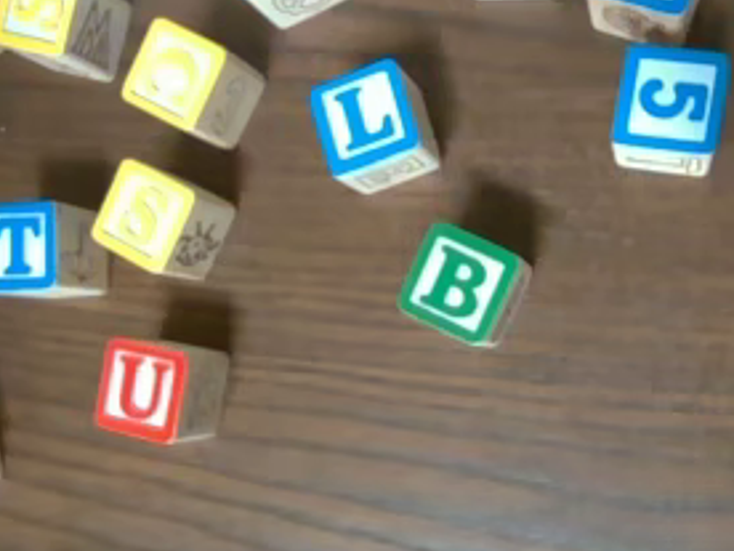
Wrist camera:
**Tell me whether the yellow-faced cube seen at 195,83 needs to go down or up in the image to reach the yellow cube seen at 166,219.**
down

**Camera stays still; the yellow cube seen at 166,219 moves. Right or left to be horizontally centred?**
right

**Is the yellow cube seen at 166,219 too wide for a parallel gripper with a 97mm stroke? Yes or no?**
No

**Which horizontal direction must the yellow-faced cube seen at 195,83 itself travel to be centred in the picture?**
right

